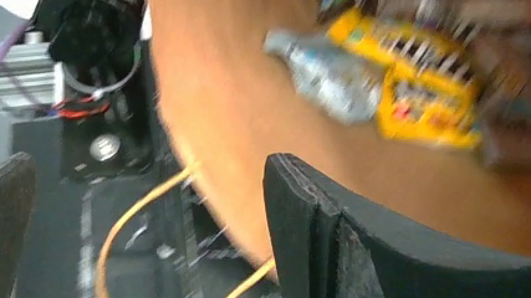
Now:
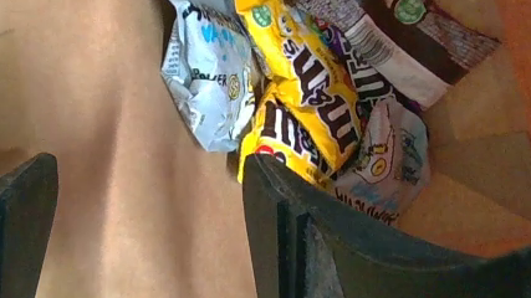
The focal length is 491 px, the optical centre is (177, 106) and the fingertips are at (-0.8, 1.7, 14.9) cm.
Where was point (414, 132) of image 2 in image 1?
out of view
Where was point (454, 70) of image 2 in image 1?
out of view
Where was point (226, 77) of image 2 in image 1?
[335, 74]
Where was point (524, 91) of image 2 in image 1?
out of view
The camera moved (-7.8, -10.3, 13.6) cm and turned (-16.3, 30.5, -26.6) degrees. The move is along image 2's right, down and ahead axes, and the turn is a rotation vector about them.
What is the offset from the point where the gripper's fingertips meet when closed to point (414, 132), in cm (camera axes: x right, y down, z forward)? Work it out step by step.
Same point in image 1: out of view, so can't triangulate
Depth ~ 31.8 cm
Right of the camera ~ 15.5 cm
Down from the camera ~ 1.7 cm
Offset = (right, down, depth) - fingertips = (15.5, 1.7, 31.8) - (-0.8, 1.7, 14.9) = (16.3, 0.0, 16.9) cm
Would closing now pinch that exact spot? no
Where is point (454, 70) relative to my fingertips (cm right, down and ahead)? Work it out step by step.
Same point in image 1: out of view, so can't triangulate
Depth ~ 30.4 cm
Right of the camera ~ 17.3 cm
Down from the camera ~ -2.3 cm
Offset = (right, down, depth) - fingertips = (17.3, -2.3, 30.4) - (-0.8, 1.7, 14.9) = (18.1, -4.0, 15.5) cm
Would closing now pinch that exact spot? no
